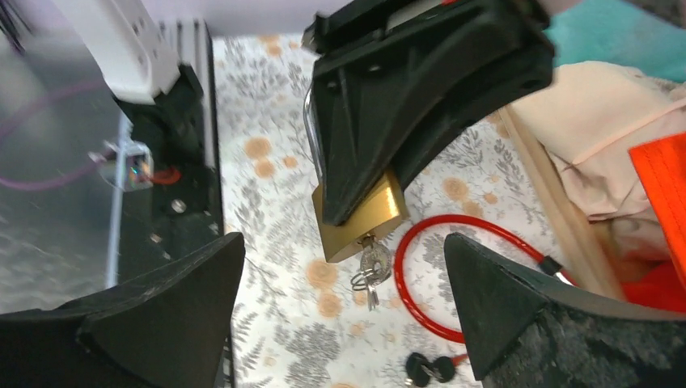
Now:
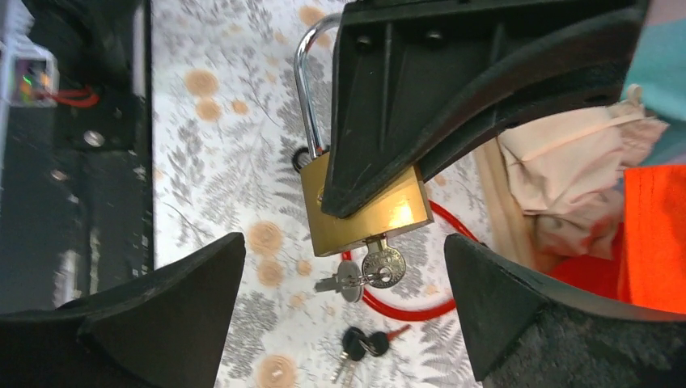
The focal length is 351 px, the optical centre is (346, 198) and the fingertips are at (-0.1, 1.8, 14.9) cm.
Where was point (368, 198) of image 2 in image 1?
[353, 205]
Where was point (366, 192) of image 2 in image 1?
[350, 200]
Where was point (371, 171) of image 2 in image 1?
[350, 183]
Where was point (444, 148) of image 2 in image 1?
[412, 154]
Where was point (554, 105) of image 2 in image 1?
[497, 98]
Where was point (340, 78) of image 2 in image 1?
[319, 116]
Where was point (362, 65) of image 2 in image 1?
[337, 103]
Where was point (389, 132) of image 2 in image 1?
[359, 150]
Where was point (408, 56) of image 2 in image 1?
[365, 88]
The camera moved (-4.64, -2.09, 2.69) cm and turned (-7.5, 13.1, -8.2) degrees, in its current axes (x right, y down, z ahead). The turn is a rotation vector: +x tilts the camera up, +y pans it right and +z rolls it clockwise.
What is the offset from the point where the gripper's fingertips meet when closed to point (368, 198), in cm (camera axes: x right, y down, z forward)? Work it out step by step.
Match in image 1: (353, 205)
Lens distortion: small
Corrected for the turn = (353, 205) rotated by (7.5, -13.1, 8.2) degrees = (274, 154)
Disparity in x = 274 − 368 = -94 px
Pixels from centre = 274 − 346 = -72 px
Depth = (focal length × move right − pixels from centre × move ahead) / disparity = (351 × (-4.64) − (-72) × 2.69) / (-94) = (-1628.64 − (-193.68)) / (-94) = -1434.96 / (-94) = 15.3 cm
Right of the camera = (x − centre x) × depth / focal length = (368 − 346) × 15.3 / 351 = 1.0 cm
Down from the camera = (y − centre y) × depth / focal length = (198 − 198) × 15.3 / 351 = 0.0 cm
Offset = (right, down, depth) − fingertips = (1.0, 0.0, 15.3) − (-0.1, 1.8, 14.9) = (1.1, -1.8, 0.4) cm
Between the fingers? no
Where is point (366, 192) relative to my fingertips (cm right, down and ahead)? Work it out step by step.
Match in image 1: (350, 200)
Lens distortion: small
Corrected for the turn = (350, 200) rotated by (7.5, -13.1, 8.2) degrees = (271, 148)
Disparity in x = 271 − 366 = -95 px
Pixels from centre = 271 − 346 = -75 px
Depth = (focal length × move right − pixels from centre × move ahead) / disparity = (351 × (-4.64) − (-75) × 2.69) / (-95) = (-1628.64 − (-201.75)) / (-95) = -1426.89 / (-95) = 15.0 cm
Right of the camera = (x − centre x) × depth / focal length = (366 − 346) × 15.0 / 351 = 0.9 cm
Down from the camera = (y − centre y) × depth / focal length = (192 − 198) × 15.0 / 351 = -0.3 cm
Offset = (right, down, depth) − fingertips = (0.9, -0.3, 15.0) − (-0.1, 1.8, 14.9) = (1.0, -2.1, 0.1) cm
Between the fingers? no
